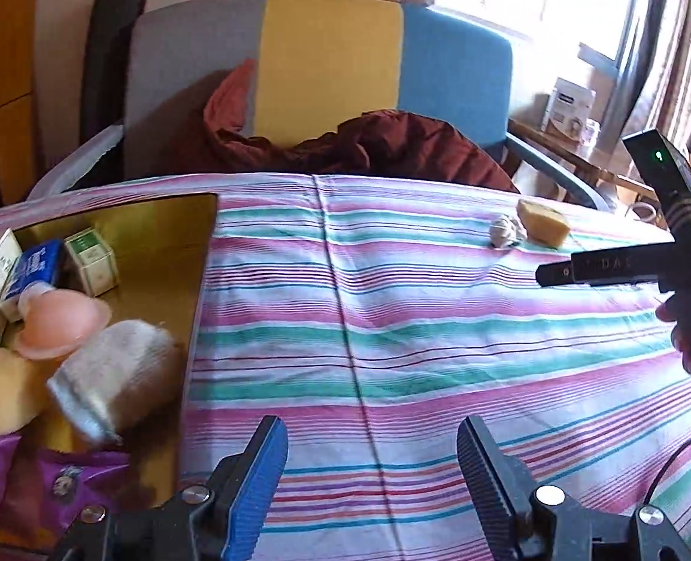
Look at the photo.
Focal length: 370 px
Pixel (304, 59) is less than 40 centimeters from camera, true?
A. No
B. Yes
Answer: A.
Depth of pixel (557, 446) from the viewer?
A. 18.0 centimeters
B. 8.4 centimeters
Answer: A.
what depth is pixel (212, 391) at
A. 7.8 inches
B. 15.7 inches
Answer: A.
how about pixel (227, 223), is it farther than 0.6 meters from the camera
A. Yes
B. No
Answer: B.
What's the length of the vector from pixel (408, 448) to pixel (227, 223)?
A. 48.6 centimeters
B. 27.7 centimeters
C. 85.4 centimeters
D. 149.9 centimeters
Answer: B.
